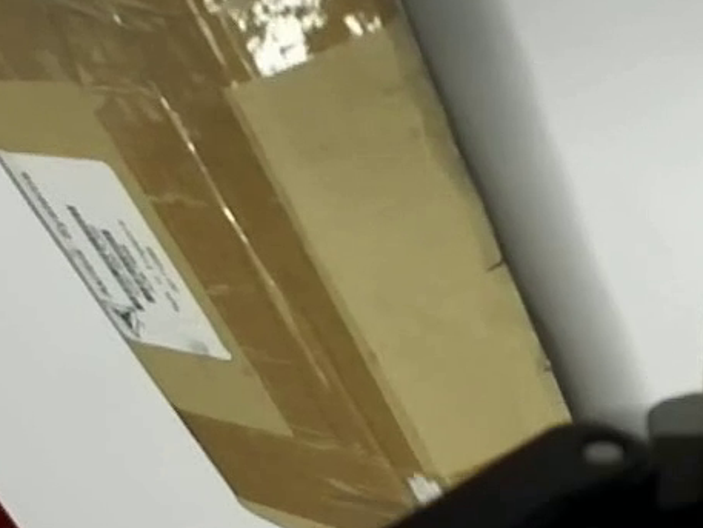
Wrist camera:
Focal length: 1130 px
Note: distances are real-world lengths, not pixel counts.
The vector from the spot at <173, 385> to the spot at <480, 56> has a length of sixteen centimetres.
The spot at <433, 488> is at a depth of thirty-four centimetres.
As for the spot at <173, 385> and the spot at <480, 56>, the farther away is the spot at <173, 385>.
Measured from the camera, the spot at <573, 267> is thirty-five centimetres away.
